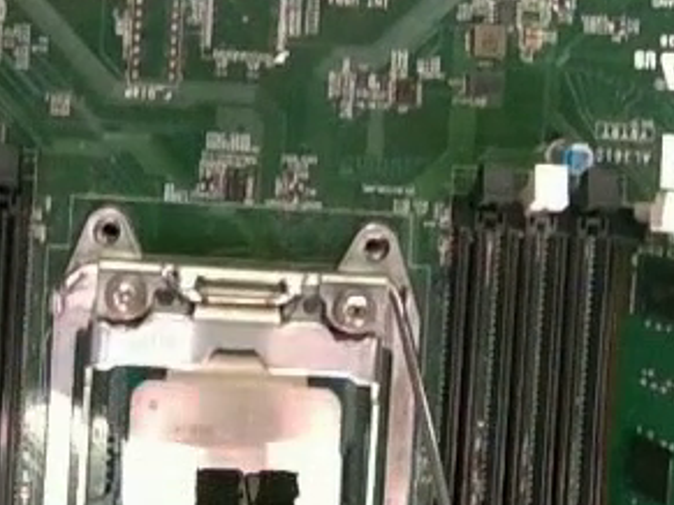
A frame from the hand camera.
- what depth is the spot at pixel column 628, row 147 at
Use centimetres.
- 20.4 centimetres
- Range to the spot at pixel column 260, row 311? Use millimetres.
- 187 millimetres
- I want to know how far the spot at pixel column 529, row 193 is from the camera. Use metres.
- 0.185 metres
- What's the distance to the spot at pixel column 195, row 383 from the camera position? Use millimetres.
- 185 millimetres
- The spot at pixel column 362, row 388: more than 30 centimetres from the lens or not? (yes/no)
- no
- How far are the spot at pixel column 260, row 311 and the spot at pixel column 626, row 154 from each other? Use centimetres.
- 8.4 centimetres
